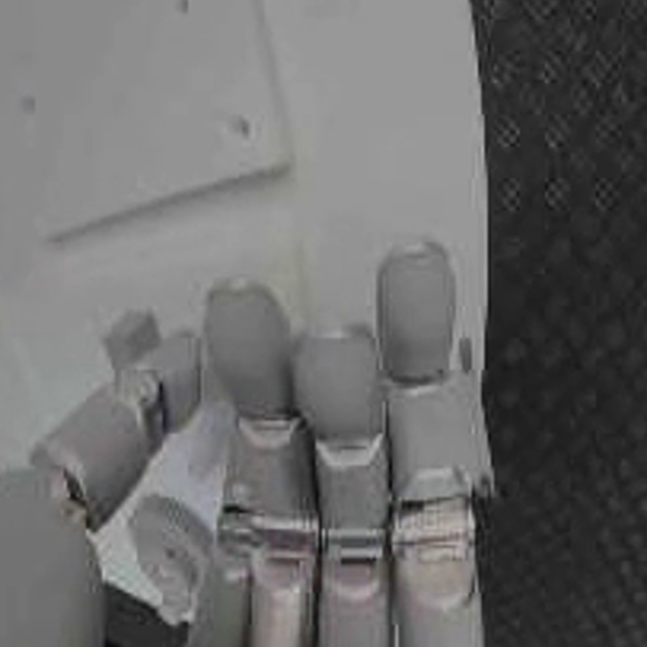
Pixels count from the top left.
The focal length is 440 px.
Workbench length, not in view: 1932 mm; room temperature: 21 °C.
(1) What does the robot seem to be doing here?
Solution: Possibly handling a small part
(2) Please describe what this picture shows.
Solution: A grey jointed robot hand reaches over a pale surface with a raised flat panel on it, next to a dark textured surface on the right.
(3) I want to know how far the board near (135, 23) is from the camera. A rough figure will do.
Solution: 105 mm
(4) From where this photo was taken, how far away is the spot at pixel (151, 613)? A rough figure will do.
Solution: 269 mm
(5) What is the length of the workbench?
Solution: The workbench is 1932 mm long.
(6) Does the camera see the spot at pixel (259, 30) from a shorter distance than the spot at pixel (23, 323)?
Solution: yes
